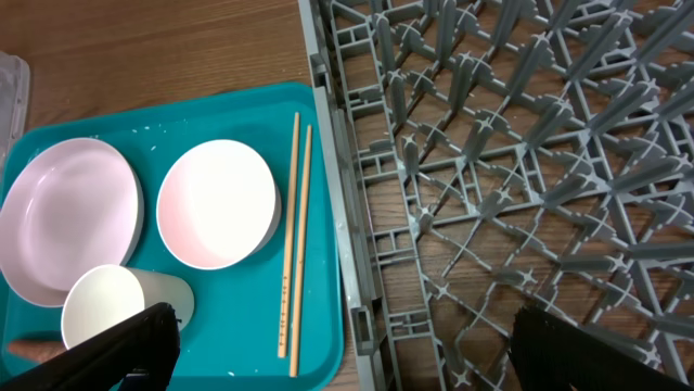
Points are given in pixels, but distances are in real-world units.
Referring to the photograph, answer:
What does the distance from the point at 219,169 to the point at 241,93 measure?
0.296 ft

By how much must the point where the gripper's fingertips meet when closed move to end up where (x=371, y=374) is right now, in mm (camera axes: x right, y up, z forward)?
(17, -76, 122)

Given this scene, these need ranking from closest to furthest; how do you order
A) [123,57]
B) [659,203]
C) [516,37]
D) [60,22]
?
[659,203], [516,37], [123,57], [60,22]

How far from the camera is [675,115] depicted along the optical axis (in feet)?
0.933

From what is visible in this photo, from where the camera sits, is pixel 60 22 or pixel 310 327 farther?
pixel 60 22

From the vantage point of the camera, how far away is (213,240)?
350mm

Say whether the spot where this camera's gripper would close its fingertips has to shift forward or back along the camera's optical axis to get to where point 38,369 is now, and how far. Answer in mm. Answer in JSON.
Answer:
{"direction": "back", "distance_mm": 34}

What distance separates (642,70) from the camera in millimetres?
298

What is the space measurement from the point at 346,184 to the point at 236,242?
14.8 centimetres

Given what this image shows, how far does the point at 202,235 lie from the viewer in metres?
0.350

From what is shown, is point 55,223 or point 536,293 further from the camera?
point 55,223

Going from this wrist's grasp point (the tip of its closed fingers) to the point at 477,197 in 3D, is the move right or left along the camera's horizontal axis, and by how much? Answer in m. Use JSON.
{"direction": "right", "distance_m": 0.118}

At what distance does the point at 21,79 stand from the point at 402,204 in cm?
52.6

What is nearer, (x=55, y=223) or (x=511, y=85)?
(x=511, y=85)

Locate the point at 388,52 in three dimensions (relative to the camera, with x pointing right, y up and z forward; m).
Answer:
(0.040, 0.125, 0.311)

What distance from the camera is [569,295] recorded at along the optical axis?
0.287 meters

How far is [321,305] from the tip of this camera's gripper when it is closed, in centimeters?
24.5

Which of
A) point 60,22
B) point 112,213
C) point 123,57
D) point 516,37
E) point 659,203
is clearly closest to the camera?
point 659,203

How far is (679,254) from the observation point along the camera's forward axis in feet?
0.784

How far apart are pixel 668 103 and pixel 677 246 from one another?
0.122 meters

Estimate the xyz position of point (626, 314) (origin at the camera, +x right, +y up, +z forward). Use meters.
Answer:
(0.221, -0.094, 0.272)

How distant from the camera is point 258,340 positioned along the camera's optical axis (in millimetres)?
335

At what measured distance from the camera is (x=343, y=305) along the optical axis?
32.5 cm

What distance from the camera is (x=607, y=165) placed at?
0.290m

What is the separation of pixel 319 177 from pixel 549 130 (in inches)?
8.05

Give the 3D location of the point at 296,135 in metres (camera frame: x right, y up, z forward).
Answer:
(-0.049, 0.061, 0.368)

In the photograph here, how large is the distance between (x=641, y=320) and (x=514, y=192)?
13.3cm
